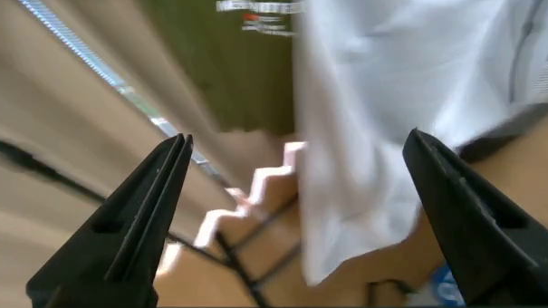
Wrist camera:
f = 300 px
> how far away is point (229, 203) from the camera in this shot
1184mm
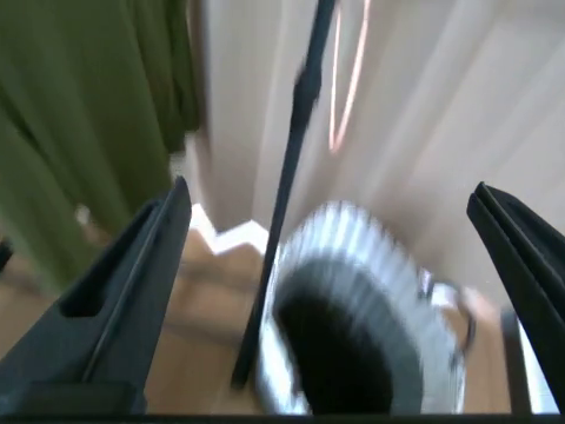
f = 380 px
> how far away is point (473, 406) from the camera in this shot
1036mm
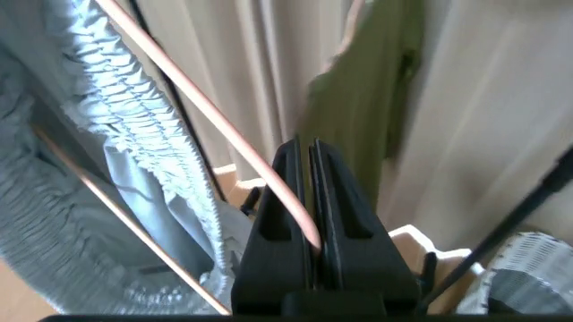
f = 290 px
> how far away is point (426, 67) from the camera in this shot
636mm
